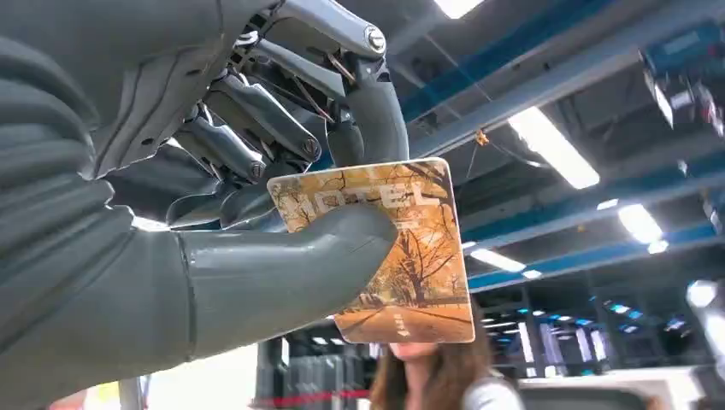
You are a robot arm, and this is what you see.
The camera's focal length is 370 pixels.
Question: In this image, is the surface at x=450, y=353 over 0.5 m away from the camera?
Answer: Yes

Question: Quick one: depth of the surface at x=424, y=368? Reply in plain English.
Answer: It's roughly 0.693 m from the lens.

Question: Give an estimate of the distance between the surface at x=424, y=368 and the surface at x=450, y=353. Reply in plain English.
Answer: About 0.059 m.

